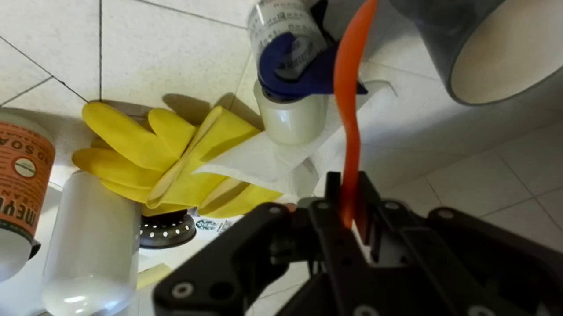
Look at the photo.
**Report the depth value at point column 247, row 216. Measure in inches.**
4.7 in, roughly.

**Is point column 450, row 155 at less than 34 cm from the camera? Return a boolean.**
false

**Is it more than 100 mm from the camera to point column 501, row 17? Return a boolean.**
true

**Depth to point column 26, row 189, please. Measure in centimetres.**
That's 23.5 cm.

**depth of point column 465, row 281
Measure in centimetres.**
Approximately 7.8 cm.

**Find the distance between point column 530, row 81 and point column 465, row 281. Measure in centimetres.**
About 21.2 cm, straight-line.

